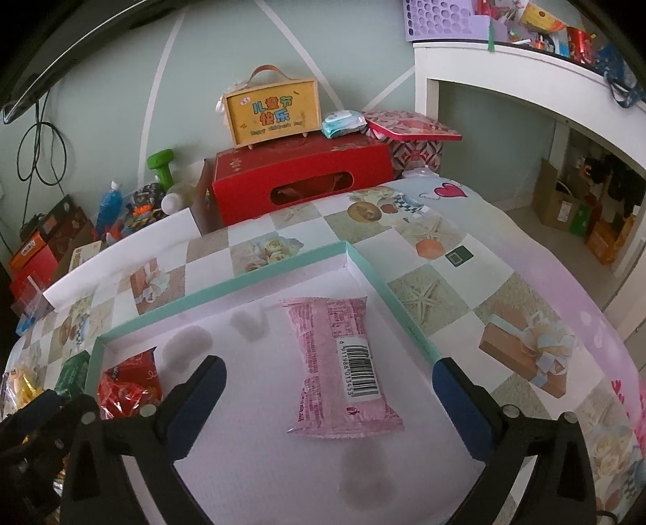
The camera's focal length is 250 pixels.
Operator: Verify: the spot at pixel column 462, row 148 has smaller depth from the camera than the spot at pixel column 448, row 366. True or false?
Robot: false
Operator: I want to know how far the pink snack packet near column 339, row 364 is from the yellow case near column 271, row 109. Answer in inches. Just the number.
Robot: 20.5
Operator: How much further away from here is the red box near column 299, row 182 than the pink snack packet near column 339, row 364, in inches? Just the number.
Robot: 10.6
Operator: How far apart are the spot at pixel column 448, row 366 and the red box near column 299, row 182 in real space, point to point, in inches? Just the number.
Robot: 15.5
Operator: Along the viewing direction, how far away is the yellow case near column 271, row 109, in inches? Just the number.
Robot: 16.6
